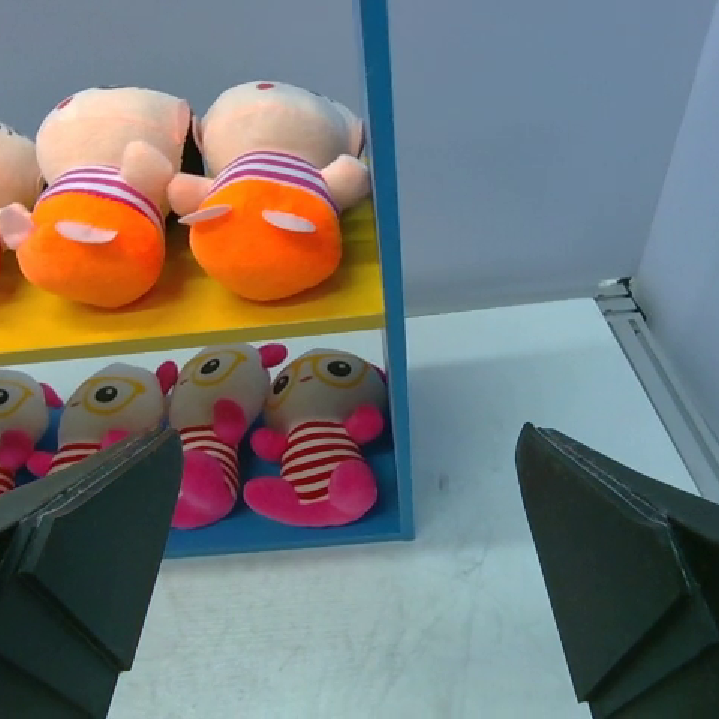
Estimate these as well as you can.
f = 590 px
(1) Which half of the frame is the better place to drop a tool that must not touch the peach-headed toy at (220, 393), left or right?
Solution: right
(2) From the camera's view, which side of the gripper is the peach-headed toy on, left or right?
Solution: left
